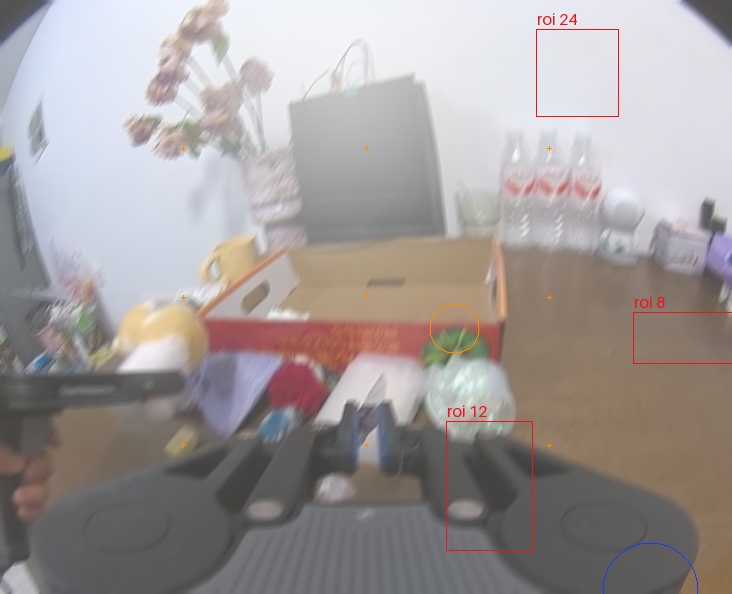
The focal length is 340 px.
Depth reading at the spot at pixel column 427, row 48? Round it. 0.47 m.
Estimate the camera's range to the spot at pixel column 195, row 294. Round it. 0.60 m.
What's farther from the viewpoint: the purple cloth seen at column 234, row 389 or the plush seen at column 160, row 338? The purple cloth.
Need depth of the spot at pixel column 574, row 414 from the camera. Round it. 0.25 m.
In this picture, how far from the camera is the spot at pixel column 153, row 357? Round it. 0.23 m.
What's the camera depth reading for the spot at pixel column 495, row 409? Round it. 0.22 m.
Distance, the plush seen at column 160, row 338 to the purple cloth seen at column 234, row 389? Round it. 0.09 m.
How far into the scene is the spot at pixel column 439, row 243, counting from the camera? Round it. 0.46 m.
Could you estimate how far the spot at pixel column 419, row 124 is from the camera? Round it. 0.46 m.
